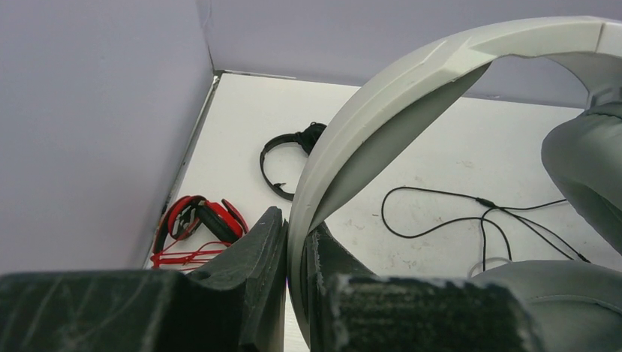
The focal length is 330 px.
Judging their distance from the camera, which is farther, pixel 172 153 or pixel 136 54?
pixel 172 153

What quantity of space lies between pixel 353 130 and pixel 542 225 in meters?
0.694

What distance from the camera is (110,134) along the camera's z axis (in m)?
0.475

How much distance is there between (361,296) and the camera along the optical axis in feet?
0.107

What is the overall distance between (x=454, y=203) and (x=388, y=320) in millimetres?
675

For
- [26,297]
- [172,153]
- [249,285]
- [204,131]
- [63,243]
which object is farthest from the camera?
[204,131]

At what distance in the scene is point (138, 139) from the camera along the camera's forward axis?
0.545 metres

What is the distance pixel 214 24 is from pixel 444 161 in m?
0.593

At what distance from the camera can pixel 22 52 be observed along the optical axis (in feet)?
1.071

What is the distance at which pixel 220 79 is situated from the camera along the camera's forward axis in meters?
0.818

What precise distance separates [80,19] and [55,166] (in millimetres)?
183

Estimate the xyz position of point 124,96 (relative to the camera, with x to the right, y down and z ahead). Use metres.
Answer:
(-0.288, -0.123, 0.496)

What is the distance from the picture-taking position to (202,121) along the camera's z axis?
756mm

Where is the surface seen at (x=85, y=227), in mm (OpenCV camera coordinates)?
(-315, 72, 446)

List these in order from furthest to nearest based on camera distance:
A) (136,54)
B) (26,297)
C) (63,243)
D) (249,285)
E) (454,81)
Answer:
(136,54)
(63,243)
(454,81)
(249,285)
(26,297)

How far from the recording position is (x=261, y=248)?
0.308 ft

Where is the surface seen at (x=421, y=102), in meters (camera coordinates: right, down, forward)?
(0.033, -0.022, 0.097)

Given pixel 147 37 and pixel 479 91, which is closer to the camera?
pixel 147 37

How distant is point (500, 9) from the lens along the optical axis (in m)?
0.621

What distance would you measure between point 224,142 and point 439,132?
48.4 centimetres

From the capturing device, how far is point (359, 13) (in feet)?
2.185

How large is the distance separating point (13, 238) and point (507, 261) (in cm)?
72.2
